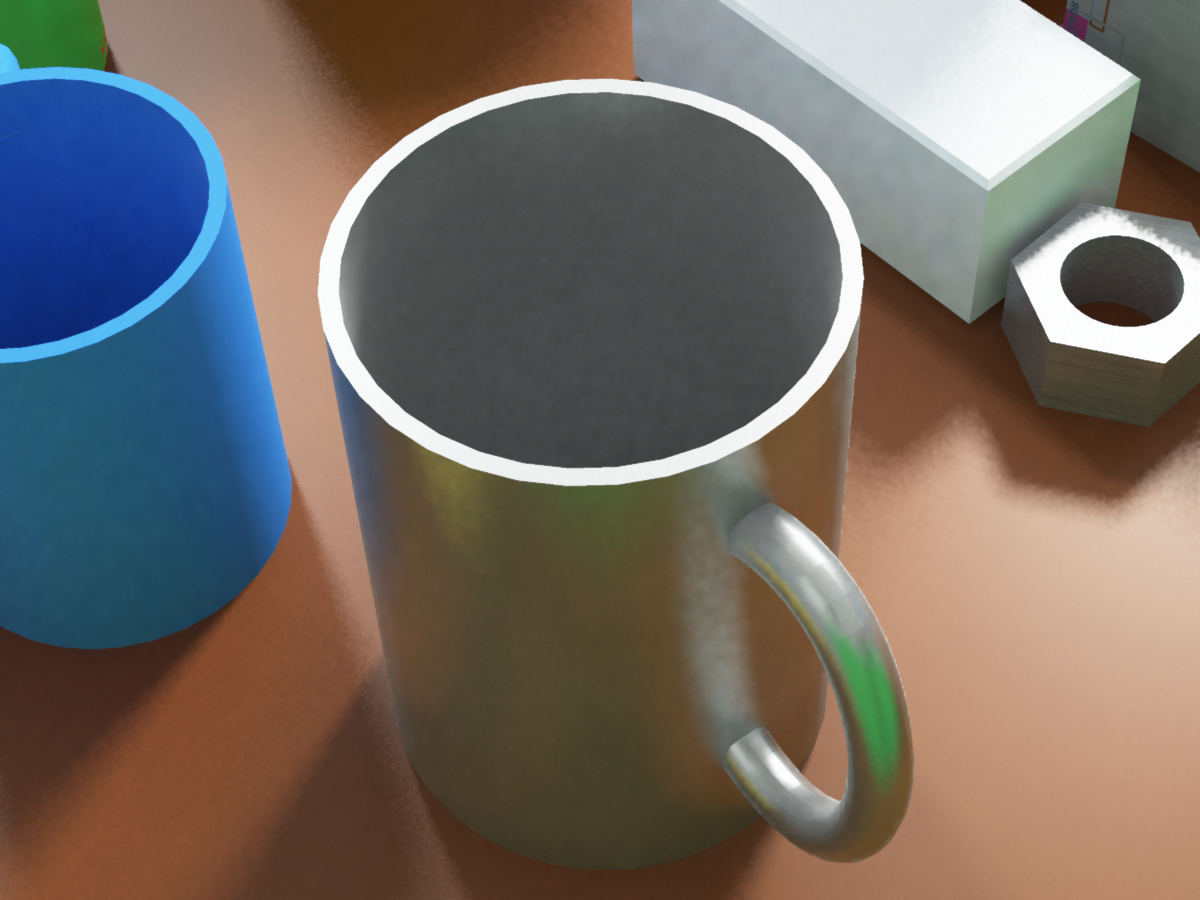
How do the mug @ [629, 586] and point [550, 391] compare, which is closer to the camera?
the mug @ [629, 586]
In three-dimensional space, how far apart are the nut @ [1090, 350] and the mug @ [629, 586]? Round it.
15 cm
Please compare the nut @ [1090, 350] and point [585, 476] and say which is nearer to the camera.
point [585, 476]
Check if point [1042, 97] is closer to camera than point [312, 19]. (yes/no)
yes
What distance is there between point [585, 476] and point [1084, 367]? Round it.
17 cm
Am I right that point [319, 720] is closer to the camera than point [552, 653], or not? (yes/no)
no
Let me know the depth of point [1084, 367]. Round it.
47 cm
